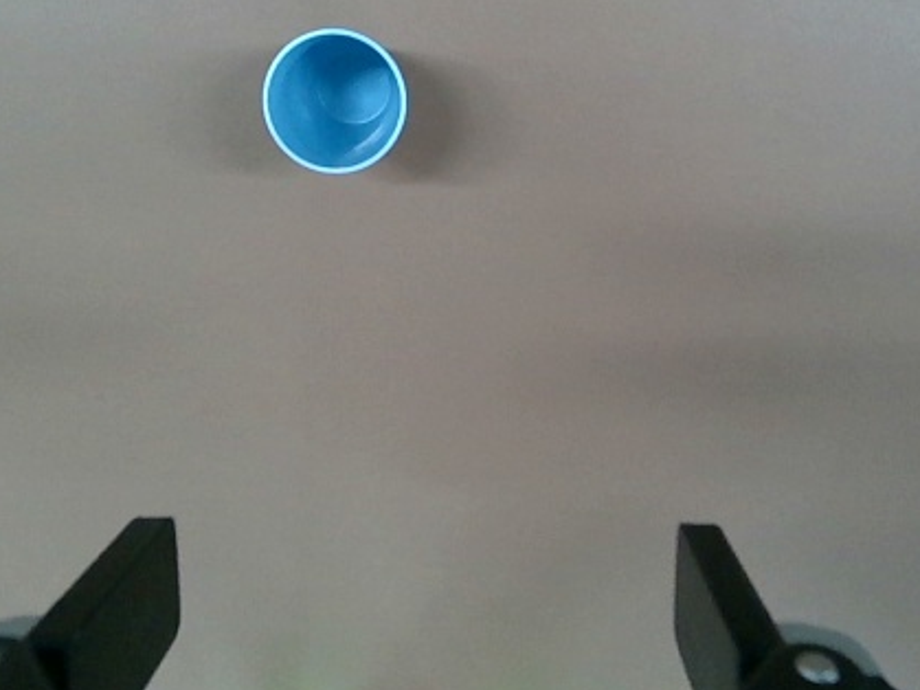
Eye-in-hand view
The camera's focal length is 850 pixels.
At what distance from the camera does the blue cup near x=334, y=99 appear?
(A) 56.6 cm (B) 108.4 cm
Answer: (A) 56.6 cm
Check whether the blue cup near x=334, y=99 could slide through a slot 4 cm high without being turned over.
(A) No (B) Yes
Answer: (A) No
